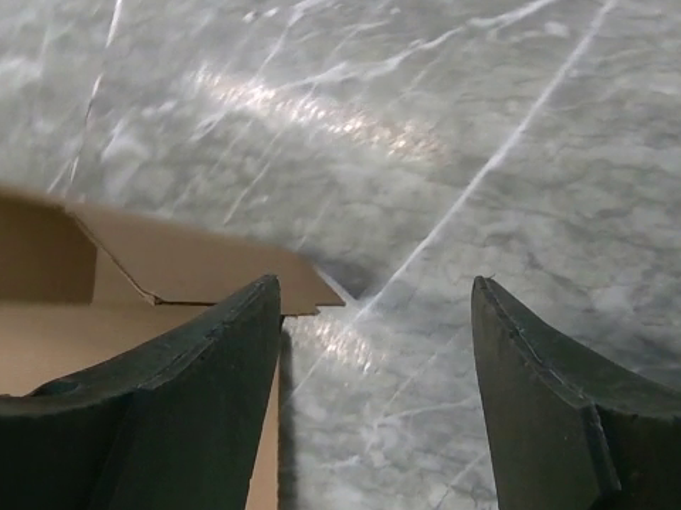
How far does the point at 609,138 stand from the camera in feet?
0.661

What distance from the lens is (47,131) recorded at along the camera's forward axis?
28.5cm

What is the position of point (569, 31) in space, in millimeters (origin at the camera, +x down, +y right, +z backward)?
(-87, 89, -203)

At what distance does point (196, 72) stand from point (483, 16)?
0.130 meters

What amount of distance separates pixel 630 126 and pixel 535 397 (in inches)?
6.23

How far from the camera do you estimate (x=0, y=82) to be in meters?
0.292

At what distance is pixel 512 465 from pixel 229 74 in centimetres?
20.9

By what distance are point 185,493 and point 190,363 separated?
0.019m

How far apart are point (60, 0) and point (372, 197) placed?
7.35 inches

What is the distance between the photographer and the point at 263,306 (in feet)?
0.438

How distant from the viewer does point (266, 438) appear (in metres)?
0.251

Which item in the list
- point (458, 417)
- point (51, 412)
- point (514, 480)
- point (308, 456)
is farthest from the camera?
point (308, 456)

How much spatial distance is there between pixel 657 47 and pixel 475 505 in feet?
0.634

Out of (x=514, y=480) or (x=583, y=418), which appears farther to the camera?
(x=514, y=480)

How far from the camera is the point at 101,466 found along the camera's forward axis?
0.065 meters

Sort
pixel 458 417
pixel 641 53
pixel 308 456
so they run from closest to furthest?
pixel 641 53 → pixel 458 417 → pixel 308 456

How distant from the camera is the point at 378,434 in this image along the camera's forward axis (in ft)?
0.785

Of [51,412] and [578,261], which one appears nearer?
[51,412]

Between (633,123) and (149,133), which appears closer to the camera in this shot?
(633,123)

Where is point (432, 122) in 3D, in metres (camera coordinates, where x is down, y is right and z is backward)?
(-0.054, 0.037, -0.223)

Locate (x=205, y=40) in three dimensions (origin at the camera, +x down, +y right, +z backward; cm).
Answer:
(-9.8, -6.1, -25.4)

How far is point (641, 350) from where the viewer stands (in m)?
0.203

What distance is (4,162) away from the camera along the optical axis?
0.294 meters
